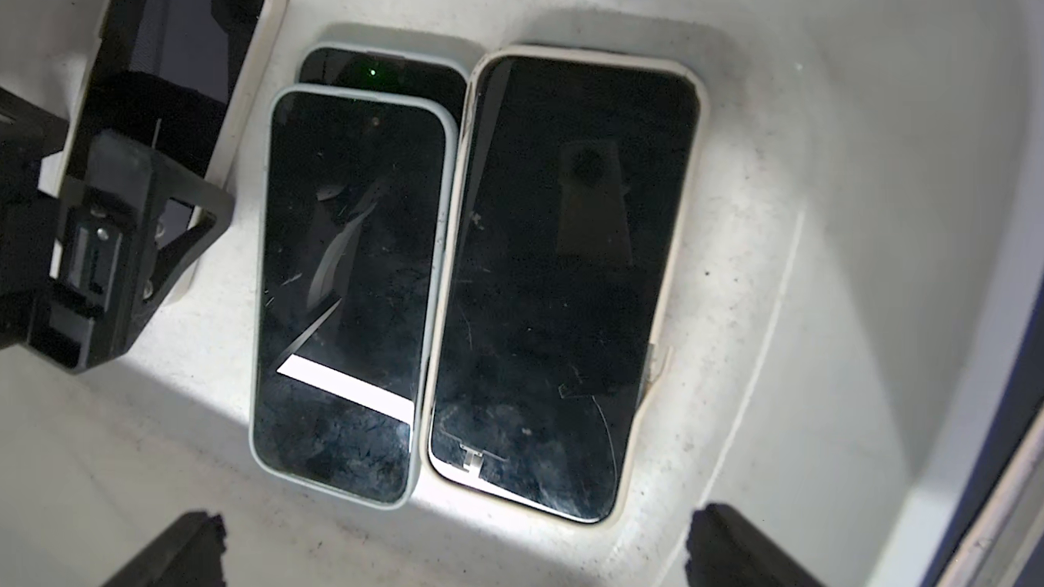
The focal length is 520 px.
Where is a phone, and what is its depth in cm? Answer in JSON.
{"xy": [359, 169], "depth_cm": 19.8}
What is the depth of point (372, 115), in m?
0.194
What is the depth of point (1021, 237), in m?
0.097
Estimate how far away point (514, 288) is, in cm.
18.9
